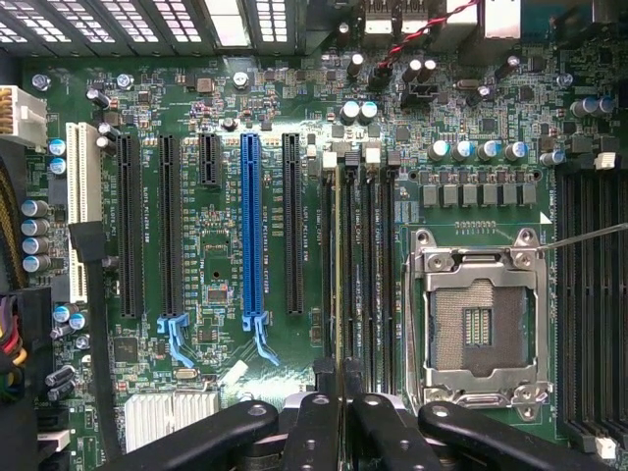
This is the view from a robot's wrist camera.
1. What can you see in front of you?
A green circuit board with a metal-framed square socket, blue, black and white slots, capacitors, cables and a white heatsink, plus black gripper fingers.
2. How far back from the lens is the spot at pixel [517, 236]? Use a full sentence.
The spot at pixel [517, 236] appears at a camera distance of 0.203 m.
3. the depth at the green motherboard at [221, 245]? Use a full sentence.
The green motherboard at [221, 245] lies at roughly 0.198 m from the camera.
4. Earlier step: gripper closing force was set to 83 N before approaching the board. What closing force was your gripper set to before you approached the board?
83 N
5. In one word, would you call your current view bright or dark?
Bright
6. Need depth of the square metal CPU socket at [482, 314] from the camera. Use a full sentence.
Measured from the camera, the square metal CPU socket at [482, 314] is 0.200 m away.
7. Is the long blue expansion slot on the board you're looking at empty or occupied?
It's empty
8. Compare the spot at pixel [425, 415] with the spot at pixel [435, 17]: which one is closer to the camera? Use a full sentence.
In the depth comparison of the spot at pixel [425, 415] and the spot at pixel [435, 17], the closer one is the spot at pixel [425, 415].
